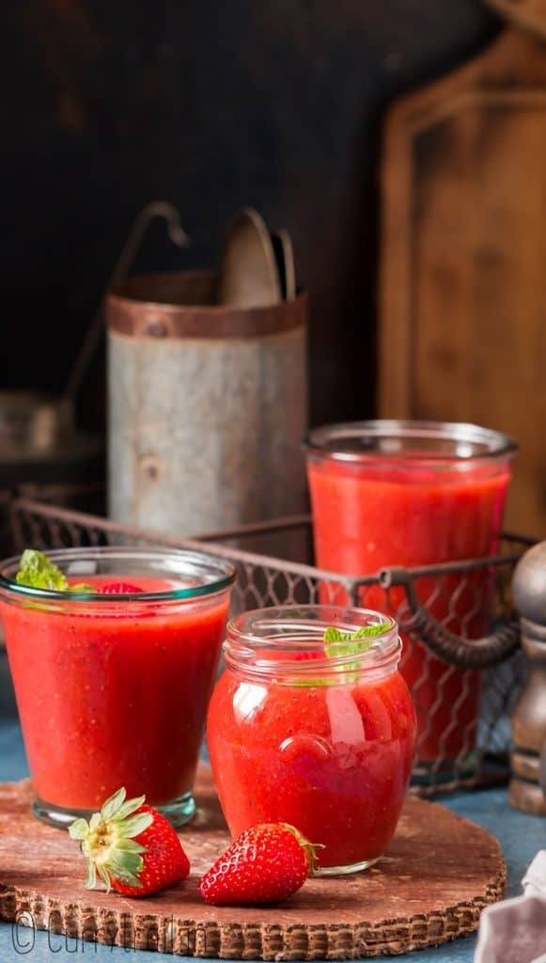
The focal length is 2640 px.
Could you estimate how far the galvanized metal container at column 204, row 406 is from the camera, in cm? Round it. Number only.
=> 118
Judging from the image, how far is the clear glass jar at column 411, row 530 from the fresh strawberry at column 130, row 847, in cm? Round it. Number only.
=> 22
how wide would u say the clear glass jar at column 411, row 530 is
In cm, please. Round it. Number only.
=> 8
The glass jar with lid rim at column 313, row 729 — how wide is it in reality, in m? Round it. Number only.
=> 0.07
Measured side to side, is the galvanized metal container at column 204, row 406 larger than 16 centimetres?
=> no
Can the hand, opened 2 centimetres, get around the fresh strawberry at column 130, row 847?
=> no
